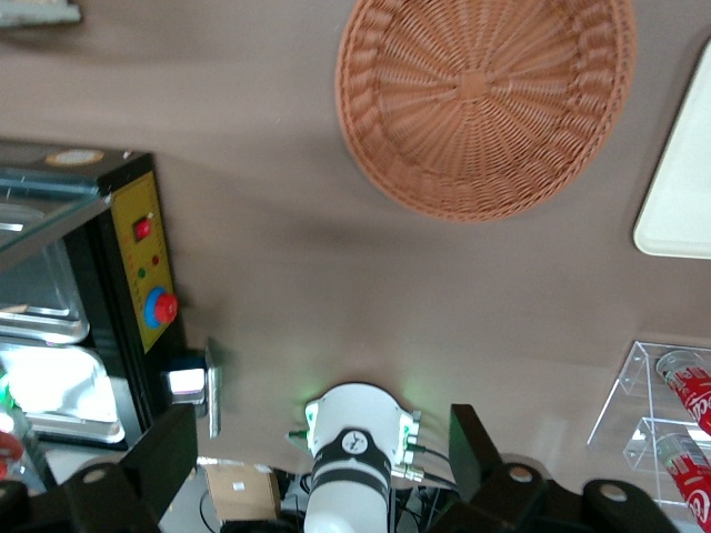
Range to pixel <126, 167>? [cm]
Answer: About 51.4 centimeters.
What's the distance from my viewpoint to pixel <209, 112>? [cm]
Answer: About 53.6 centimeters.
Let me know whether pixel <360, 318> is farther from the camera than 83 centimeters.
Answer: No.
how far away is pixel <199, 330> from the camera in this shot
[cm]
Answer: About 71.1 centimeters.
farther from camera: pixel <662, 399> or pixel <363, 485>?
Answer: Pixel <662, 399>.
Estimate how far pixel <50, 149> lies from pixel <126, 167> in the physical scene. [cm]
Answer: About 13.2 centimeters.
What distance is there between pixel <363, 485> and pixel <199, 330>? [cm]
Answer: About 35.8 centimeters.
